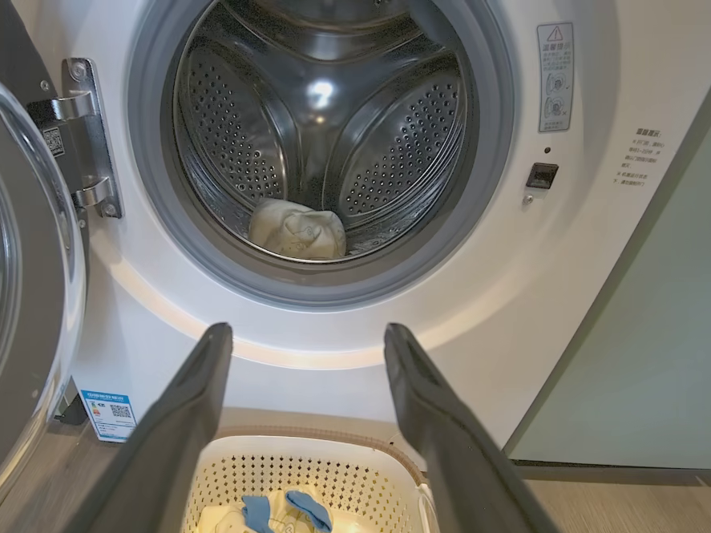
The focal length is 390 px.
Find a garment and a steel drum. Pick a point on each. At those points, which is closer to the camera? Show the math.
Garment: at (296, 231), depth ≈ 55.3 cm
Steel drum: at (320, 119), depth ≈ 66.6 cm
Depths: 55.3 < 66.6
Closer to the camera: garment
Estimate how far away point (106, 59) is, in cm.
30.4
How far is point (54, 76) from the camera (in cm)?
30.4
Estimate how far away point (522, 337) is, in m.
0.41
